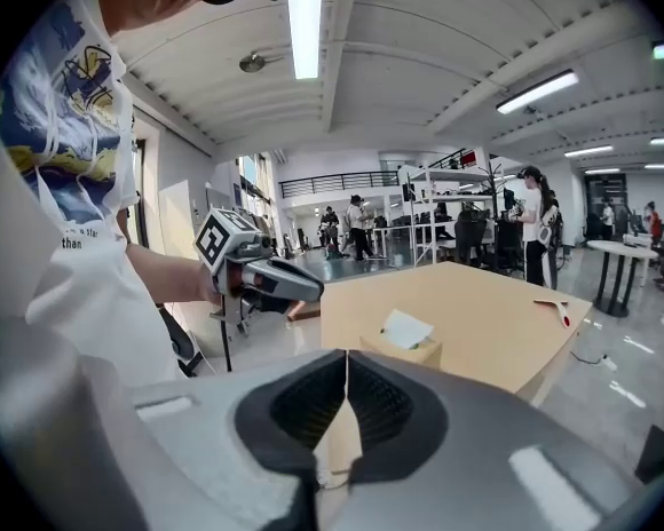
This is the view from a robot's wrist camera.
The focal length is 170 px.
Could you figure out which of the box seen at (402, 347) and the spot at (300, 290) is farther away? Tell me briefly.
The box seen at (402, 347), I'd say.

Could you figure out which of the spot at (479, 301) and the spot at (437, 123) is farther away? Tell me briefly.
The spot at (437, 123), I'd say.

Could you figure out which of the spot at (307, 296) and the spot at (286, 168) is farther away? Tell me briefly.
The spot at (286, 168), I'd say.

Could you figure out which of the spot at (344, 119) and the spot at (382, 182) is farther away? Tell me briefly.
The spot at (382, 182), I'd say.

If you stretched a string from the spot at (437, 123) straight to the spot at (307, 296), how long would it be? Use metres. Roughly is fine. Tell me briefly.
Roughly 3.6 metres.

